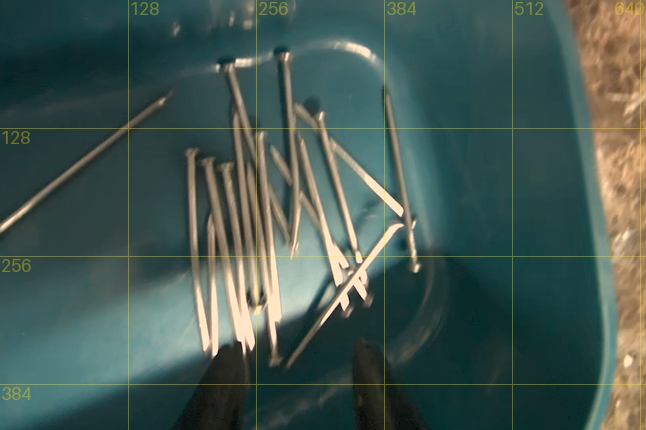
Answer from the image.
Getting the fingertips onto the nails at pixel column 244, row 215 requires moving 0.021 meters left, 0.015 meters up and 0.046 meters forward.
